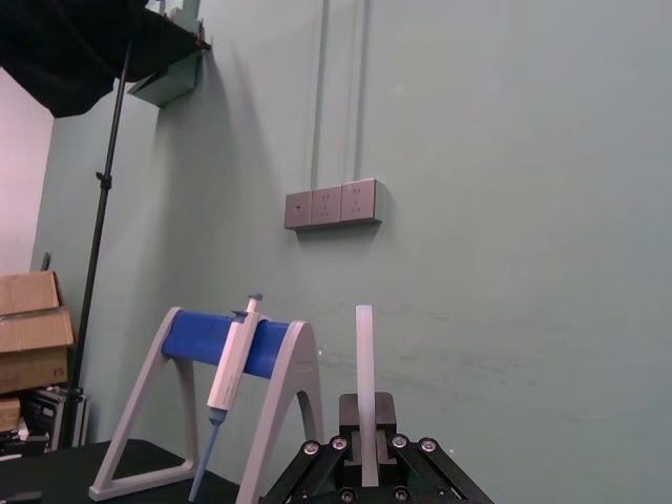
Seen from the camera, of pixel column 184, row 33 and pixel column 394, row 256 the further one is pixel column 184, row 33.
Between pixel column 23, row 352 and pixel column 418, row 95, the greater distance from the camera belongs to pixel column 23, row 352.
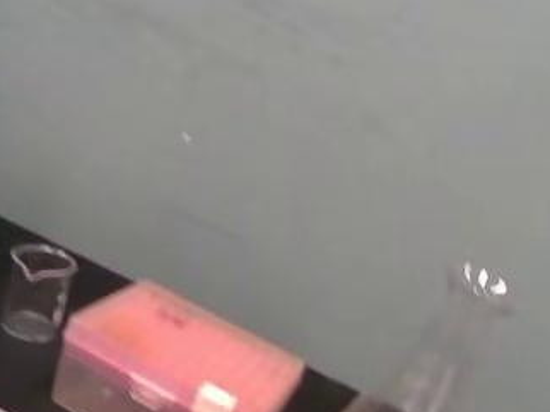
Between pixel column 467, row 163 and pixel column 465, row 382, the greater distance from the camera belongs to pixel column 467, row 163.
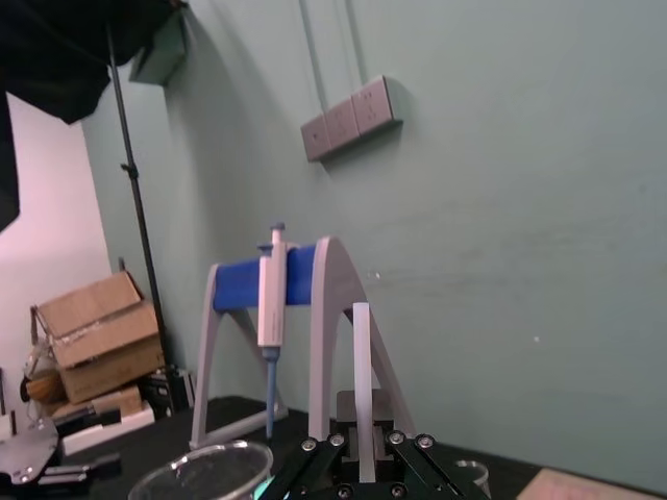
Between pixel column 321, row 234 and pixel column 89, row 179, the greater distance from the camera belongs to pixel column 89, row 179.
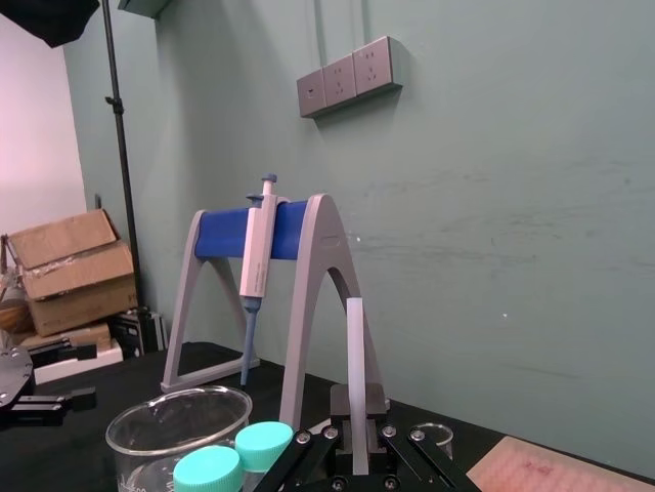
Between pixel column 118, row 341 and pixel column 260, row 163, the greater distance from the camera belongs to pixel column 118, row 341.
